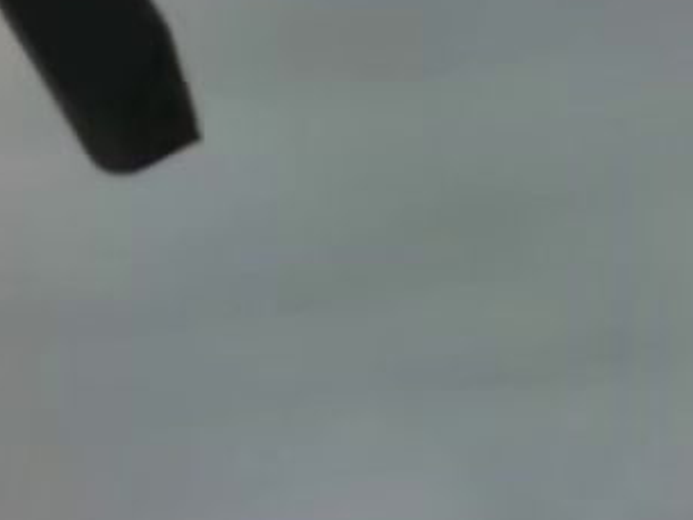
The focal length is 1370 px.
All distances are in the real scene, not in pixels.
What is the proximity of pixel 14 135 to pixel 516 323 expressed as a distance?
0.311 feet

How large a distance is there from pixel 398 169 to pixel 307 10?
1.37 inches

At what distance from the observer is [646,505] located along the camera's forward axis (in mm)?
214

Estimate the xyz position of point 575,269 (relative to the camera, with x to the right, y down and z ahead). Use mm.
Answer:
(38, 2, 227)

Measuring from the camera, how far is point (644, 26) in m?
0.237

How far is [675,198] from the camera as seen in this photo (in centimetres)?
22.8

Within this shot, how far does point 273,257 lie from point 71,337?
36 mm

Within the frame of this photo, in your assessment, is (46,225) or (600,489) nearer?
(600,489)

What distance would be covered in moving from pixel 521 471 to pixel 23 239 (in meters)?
0.094

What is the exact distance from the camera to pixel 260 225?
236mm

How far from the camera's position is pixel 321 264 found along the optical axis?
0.233 m

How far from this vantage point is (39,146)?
0.808 feet

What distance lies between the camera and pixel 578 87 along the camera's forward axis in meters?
0.236

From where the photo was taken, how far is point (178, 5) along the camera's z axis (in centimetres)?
25.0

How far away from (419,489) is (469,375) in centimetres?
2.0

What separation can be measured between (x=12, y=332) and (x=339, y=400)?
0.057 m

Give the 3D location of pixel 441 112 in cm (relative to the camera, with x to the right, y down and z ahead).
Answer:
(1.7, -2.6, 23.8)

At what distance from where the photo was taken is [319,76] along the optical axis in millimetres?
243

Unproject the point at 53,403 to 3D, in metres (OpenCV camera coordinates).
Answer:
(-0.048, 0.024, 0.232)

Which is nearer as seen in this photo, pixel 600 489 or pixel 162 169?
pixel 600 489
